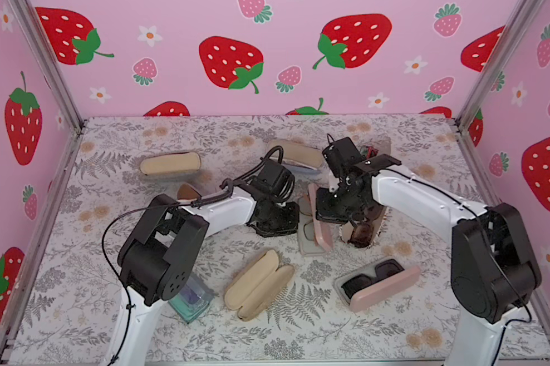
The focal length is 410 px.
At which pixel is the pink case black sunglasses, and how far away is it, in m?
(361, 288), 0.820 m
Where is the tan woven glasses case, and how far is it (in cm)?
(263, 281), 91.3 cm
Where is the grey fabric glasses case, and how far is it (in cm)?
(177, 167), 111.0 cm
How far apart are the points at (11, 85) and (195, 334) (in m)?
0.72
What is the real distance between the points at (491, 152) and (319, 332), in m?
0.72
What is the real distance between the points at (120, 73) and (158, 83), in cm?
10.9
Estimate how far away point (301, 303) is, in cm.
88.8
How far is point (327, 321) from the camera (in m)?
0.86
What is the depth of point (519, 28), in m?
1.00
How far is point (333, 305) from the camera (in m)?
0.89
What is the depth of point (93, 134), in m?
1.21
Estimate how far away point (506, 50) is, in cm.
104.6
